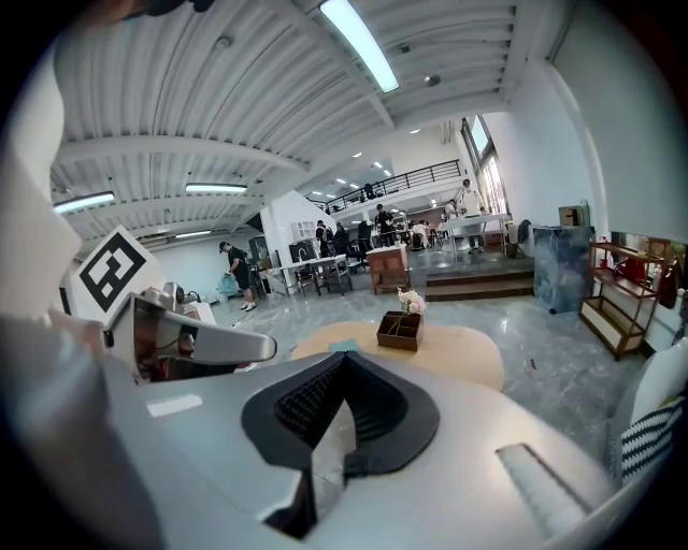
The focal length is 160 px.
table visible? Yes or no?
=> Yes.
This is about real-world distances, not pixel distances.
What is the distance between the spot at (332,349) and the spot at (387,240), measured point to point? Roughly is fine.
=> 3.5m.
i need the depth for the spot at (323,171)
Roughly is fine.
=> 2.9m.
